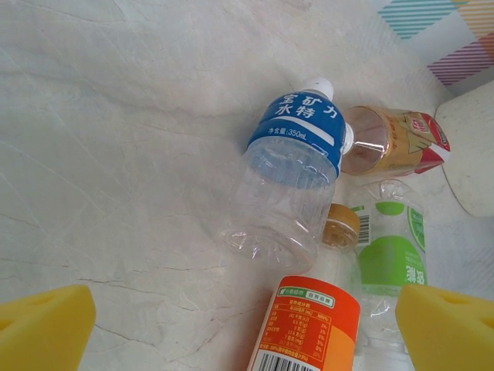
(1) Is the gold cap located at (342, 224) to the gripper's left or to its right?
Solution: Right.
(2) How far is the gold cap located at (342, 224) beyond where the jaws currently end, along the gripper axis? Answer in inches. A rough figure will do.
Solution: About 5 inches.
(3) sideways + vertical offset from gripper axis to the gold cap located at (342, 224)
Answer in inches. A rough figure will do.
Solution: Right: 3 inches, down: 2 inches.
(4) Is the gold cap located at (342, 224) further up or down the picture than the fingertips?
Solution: Up.
